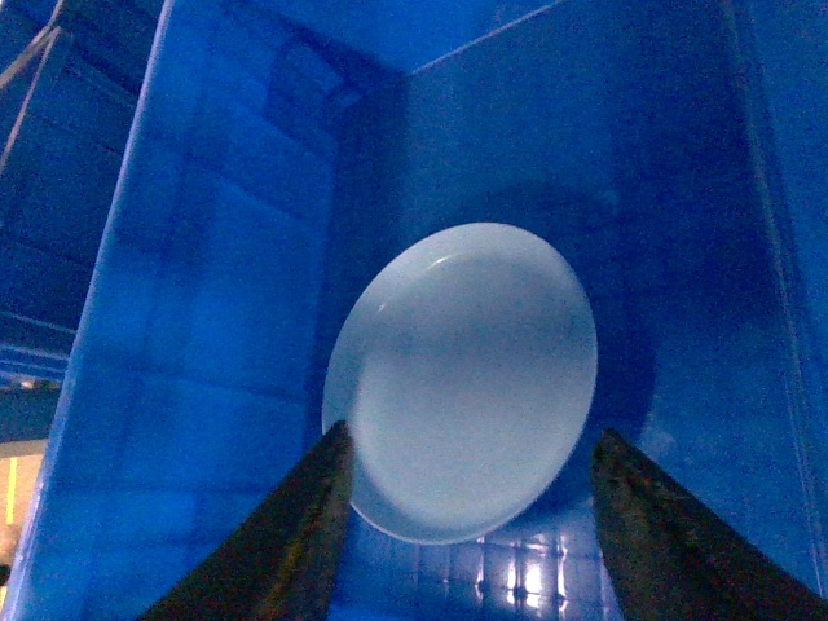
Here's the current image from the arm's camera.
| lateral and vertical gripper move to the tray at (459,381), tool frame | right by 1 cm, down by 12 cm |
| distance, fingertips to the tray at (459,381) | 22 cm |
